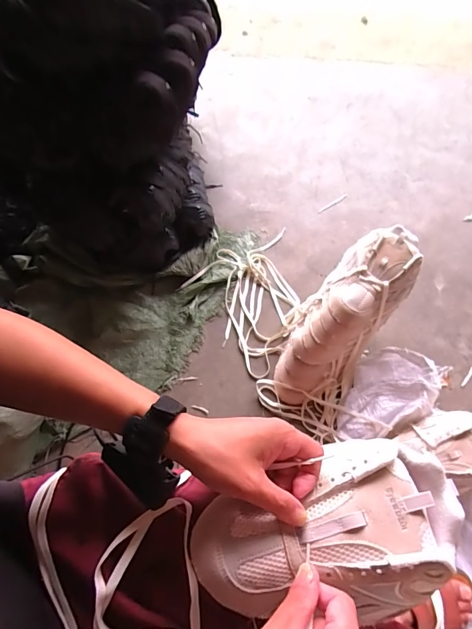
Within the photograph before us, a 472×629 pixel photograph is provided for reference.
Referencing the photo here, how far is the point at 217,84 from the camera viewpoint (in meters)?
1.18

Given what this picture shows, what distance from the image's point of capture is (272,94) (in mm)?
1180

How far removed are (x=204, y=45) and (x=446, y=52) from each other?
1017mm

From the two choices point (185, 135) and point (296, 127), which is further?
point (296, 127)

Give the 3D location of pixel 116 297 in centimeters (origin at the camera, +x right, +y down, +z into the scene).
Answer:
(-29.4, -4.2, 93.8)

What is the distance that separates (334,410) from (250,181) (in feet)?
2.17

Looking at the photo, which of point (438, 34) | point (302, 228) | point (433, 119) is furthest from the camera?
point (438, 34)

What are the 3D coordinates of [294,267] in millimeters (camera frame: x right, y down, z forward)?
(151, -121, 988)

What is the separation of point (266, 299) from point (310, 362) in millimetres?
228

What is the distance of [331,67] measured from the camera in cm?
125.8

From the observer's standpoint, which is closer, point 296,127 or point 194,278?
point 194,278

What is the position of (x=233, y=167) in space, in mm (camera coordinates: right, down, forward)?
(-9, -424, 1099)

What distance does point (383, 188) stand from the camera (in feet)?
3.51

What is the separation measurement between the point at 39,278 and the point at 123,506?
74.0 centimetres

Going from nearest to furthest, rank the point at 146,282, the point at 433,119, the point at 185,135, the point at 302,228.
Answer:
1. the point at 185,135
2. the point at 146,282
3. the point at 302,228
4. the point at 433,119

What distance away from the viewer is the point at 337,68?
126.2 cm

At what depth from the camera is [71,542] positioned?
0.33 m

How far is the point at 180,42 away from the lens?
64.0 centimetres

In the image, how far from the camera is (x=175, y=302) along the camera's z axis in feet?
3.10

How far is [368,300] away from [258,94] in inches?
32.03

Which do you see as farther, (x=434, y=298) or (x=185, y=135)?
(x=434, y=298)

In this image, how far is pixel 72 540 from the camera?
33.5cm

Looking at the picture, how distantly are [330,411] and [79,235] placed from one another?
678 mm
